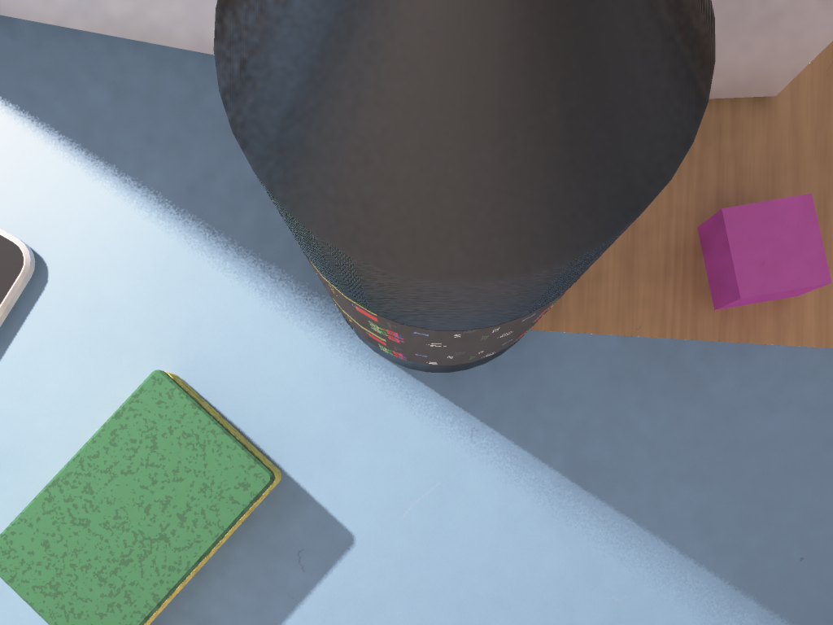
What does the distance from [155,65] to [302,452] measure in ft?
0.554

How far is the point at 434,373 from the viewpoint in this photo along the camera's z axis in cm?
40.6

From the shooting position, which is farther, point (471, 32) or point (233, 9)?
point (233, 9)

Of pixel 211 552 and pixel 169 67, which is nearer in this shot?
pixel 211 552

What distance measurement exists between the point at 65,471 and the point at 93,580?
4.1 cm

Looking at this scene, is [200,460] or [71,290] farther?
[71,290]

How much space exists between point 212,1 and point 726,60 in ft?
0.609

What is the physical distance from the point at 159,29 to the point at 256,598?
0.737 feet

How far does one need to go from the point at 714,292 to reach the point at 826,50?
0.113 metres

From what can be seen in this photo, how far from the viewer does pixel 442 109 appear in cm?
14.3

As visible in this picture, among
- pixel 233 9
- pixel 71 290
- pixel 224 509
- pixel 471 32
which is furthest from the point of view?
pixel 71 290

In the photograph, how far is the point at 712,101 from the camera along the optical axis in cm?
41.9

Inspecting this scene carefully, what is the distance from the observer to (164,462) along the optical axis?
37.6cm

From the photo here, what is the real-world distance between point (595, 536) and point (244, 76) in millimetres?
279

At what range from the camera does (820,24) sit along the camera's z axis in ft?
1.126

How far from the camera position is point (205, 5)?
37.1cm

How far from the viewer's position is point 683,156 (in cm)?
17.7

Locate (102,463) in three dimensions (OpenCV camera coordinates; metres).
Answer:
(-0.115, 0.055, 0.376)

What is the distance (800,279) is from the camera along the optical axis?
0.376 metres

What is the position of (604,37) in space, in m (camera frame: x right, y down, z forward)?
(0.026, -0.038, 0.141)

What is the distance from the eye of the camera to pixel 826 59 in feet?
1.381

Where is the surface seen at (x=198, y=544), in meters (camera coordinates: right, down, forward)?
(-0.079, 0.084, 0.373)

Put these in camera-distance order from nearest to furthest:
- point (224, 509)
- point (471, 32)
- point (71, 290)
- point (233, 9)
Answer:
point (471, 32) → point (233, 9) → point (224, 509) → point (71, 290)
